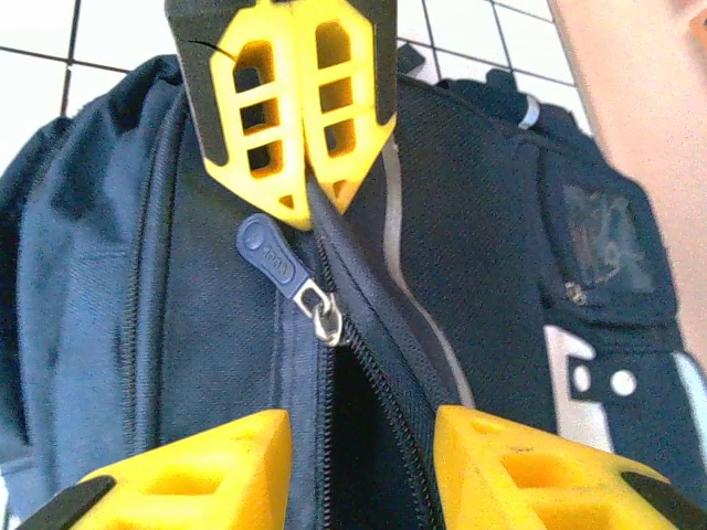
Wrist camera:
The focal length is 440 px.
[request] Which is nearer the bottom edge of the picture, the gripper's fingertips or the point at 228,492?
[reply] The point at 228,492.
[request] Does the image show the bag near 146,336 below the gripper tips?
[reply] Nope.
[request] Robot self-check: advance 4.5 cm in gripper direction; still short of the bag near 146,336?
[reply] Nope.
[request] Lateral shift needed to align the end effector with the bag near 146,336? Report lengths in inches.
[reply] 2.3 in left.
